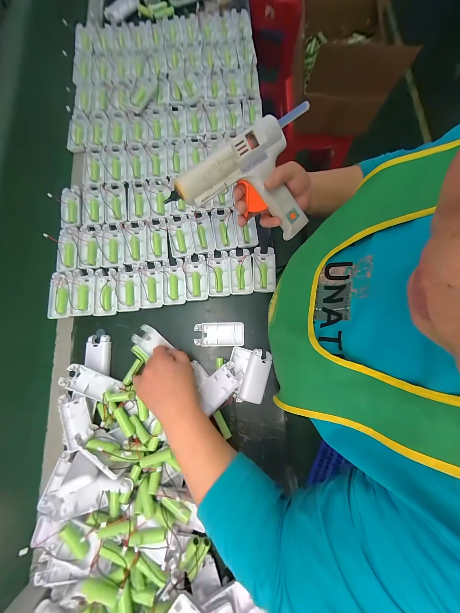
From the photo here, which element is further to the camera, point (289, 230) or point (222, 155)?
point (289, 230)

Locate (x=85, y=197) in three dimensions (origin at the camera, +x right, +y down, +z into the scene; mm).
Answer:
(-319, -241, 489)

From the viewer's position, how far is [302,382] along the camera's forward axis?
273mm

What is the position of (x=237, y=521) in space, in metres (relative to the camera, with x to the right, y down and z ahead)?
(0.009, 0.233, 0.238)

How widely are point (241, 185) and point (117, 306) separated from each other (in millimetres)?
317

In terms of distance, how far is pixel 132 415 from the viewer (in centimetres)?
37.3

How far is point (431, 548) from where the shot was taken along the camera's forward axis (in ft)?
0.498

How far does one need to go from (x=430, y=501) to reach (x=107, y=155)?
28.32 inches

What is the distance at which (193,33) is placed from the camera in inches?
23.81

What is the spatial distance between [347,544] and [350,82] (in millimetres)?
1148

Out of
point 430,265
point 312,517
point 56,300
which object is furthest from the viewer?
point 56,300

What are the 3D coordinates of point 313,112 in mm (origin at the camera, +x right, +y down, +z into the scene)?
(294, -678, 771)

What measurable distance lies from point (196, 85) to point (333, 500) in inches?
32.11

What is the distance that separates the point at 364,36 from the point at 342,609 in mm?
1337

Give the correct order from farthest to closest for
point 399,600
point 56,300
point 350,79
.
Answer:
point 350,79 > point 56,300 > point 399,600

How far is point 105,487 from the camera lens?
318mm

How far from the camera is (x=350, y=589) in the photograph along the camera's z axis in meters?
0.185

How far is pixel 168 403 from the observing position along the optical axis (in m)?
0.299

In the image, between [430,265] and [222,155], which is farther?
[222,155]

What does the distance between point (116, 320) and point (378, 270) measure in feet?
1.441

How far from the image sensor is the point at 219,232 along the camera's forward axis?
0.471 metres

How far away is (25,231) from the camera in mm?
462

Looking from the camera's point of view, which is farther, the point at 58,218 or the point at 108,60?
the point at 108,60
